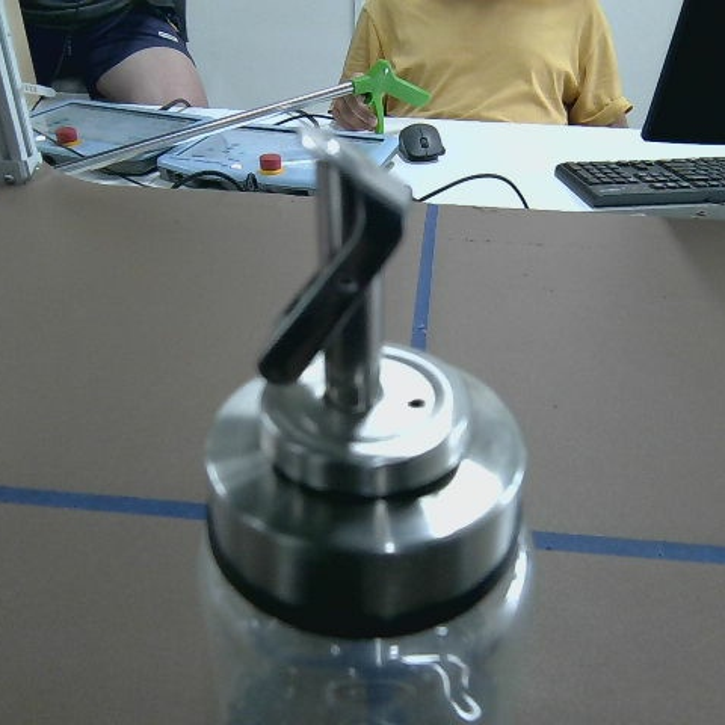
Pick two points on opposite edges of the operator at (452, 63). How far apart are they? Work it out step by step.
Actual span ≈ 54.3 cm
Edges: (345, 63), (617, 63)
Span in pixels = 617 - 345 = 272 px
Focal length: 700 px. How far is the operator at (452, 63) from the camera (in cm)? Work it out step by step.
Distance from the camera = focal length * actual span / span in pixels = 700 * 54.3 / 272 = 139.7 cm
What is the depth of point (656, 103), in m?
0.68
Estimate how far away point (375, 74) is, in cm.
109.8
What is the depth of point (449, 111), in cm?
131.6
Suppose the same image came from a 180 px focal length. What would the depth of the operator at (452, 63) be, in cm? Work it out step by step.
Distance from the camera = focal length * actual span / span in pixels = 180 * 54.3 / 272 = 35.9 cm
